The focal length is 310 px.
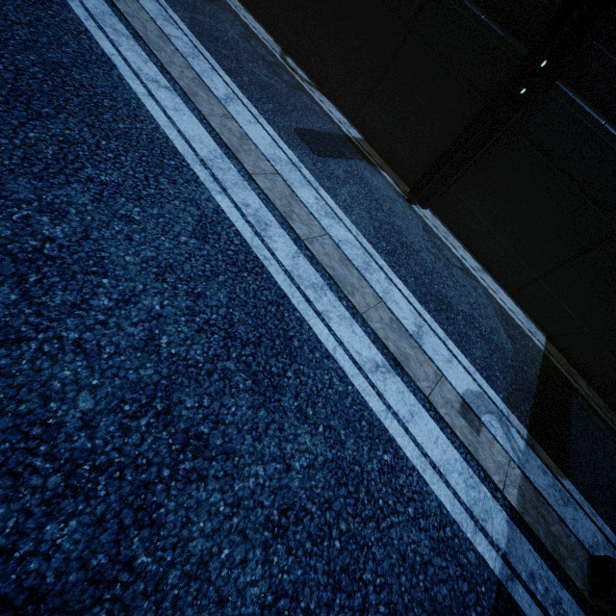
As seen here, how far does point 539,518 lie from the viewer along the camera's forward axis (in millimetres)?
3480

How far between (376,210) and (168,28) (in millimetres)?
5075

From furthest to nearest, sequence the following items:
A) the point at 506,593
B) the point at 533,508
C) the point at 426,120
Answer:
1. the point at 426,120
2. the point at 533,508
3. the point at 506,593

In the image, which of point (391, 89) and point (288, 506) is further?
point (391, 89)

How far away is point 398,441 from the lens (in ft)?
10.1

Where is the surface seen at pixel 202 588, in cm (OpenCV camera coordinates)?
(-60, 159, 174)

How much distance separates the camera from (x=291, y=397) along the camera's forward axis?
2.72 meters

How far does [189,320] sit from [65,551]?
5.10 feet

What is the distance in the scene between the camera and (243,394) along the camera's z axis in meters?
2.51

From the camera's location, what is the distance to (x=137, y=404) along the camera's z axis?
81.7 inches

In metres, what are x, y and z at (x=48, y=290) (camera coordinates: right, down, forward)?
(-1.84, -0.13, 2.18)

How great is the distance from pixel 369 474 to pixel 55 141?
13.9 feet

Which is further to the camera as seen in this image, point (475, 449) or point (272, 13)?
point (272, 13)

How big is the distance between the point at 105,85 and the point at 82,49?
711 millimetres

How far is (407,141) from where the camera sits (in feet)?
24.9

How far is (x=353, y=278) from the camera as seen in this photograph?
13.8 feet

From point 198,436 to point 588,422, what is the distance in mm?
6929

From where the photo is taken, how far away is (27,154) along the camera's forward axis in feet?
8.84

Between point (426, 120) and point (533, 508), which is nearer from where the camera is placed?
point (533, 508)

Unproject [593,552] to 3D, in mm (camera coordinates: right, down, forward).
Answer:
(3440, 2953, 3713)

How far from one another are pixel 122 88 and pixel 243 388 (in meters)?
4.16

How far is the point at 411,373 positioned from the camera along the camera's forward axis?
372 cm

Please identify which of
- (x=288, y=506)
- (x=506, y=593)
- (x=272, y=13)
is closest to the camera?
(x=288, y=506)
